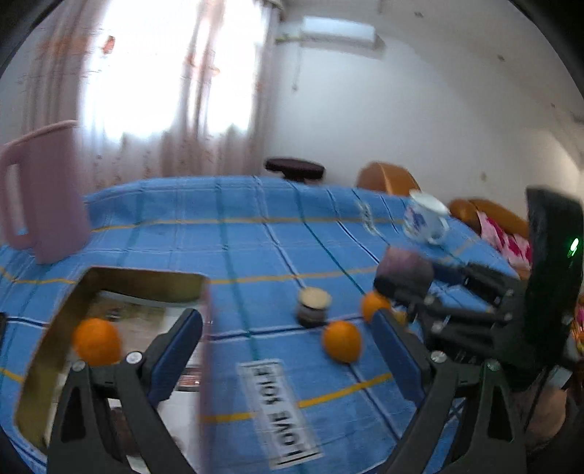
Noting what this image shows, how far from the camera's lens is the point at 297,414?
5.36 inches

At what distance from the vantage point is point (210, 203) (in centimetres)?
39.0

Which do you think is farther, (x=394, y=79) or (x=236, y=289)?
(x=394, y=79)

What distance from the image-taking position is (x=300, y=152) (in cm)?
241.5

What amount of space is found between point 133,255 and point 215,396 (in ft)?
0.769

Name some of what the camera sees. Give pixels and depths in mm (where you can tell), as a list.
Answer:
- open tin (146, 274): 186 mm
- pink pitcher (40, 197)

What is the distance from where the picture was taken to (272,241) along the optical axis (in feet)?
1.167

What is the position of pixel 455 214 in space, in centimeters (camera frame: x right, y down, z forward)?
(198.9, -40.4, 202.7)

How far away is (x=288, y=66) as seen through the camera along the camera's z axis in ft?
6.324

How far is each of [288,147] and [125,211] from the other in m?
2.381

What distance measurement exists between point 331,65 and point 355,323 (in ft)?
8.899

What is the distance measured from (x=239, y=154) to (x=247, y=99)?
1.901ft

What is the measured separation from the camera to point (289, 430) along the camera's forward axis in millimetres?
124

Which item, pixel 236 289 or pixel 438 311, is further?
pixel 236 289

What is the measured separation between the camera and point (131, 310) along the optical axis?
0.620 feet

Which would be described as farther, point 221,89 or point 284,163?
point 284,163

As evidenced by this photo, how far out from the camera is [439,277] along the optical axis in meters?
0.160

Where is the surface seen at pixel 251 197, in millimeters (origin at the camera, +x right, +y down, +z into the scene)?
(-65, -100, 415)
